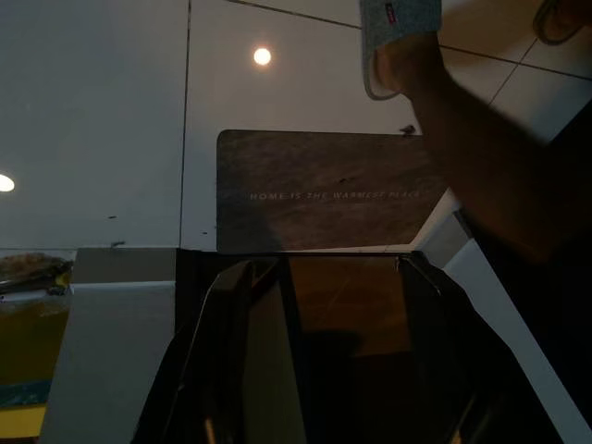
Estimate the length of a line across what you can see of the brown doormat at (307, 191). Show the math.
Real size ~ 51.4 cm
Opposite edges: (217, 191), (444, 191)
Size in the image = 444 - 217 = 227 px
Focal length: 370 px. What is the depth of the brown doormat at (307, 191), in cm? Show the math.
Depth = focal length * real size / size in the image = 370 * 51.4 / 227 = 83.8 cm
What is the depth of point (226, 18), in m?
0.511
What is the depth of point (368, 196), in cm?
84.2
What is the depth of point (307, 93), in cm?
61.6
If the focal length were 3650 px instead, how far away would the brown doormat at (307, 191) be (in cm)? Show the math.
Depth = focal length * real size / size in the image = 3650 * 51.4 / 227 = 826.5 cm
